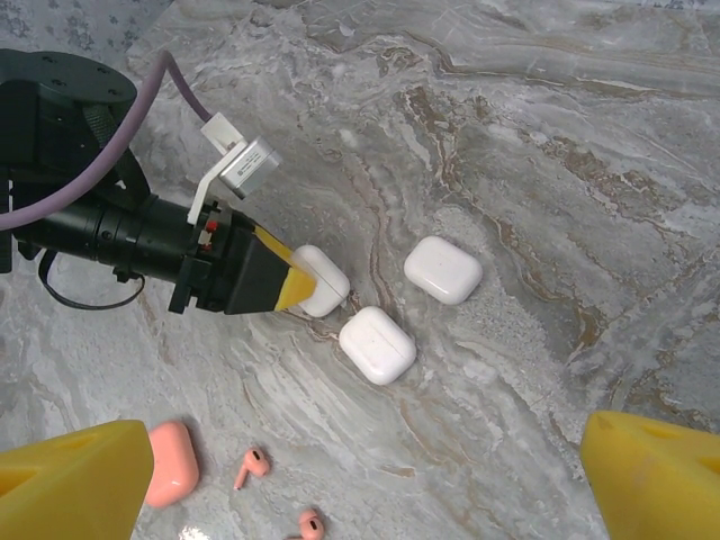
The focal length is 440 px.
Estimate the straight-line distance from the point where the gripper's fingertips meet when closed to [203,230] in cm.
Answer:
22.9

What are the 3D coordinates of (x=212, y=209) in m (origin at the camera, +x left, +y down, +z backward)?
(0.104, -0.042, -0.306)

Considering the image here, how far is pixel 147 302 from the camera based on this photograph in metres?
0.43

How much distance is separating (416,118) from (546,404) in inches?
11.78

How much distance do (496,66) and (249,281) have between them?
1.132ft

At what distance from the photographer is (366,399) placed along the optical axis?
33.8cm

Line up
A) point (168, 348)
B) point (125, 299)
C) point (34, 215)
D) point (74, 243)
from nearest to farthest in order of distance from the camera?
1. point (34, 215)
2. point (74, 243)
3. point (168, 348)
4. point (125, 299)

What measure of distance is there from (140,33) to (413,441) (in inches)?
30.96

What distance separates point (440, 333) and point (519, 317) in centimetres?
6.1

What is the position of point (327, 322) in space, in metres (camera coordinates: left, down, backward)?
(0.029, 0.044, -0.376)

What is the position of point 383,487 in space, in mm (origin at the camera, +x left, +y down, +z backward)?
(-15, 153, -308)

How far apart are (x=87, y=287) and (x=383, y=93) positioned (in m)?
0.38

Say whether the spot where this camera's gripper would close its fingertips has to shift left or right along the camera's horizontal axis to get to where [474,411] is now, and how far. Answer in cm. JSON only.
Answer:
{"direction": "right", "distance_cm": 8.0}

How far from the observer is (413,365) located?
1.120ft

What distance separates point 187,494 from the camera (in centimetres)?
33.6

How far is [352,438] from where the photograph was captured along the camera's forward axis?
328mm

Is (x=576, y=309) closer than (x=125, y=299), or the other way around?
(x=576, y=309)

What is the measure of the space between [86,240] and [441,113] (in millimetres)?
340

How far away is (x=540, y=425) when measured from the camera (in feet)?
0.98

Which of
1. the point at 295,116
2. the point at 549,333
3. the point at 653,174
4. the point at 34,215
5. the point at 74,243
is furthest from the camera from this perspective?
the point at 295,116

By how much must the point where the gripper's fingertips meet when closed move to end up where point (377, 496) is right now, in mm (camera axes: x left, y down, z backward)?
(-10, 123, -213)

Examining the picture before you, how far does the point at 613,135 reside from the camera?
386mm

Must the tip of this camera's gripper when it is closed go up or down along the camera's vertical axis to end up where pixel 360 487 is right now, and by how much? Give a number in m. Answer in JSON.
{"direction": "down", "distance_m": 0.119}

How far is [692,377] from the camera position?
0.952ft

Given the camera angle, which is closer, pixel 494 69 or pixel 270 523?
pixel 270 523

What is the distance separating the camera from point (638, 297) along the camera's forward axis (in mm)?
321

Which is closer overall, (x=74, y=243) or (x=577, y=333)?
(x=74, y=243)
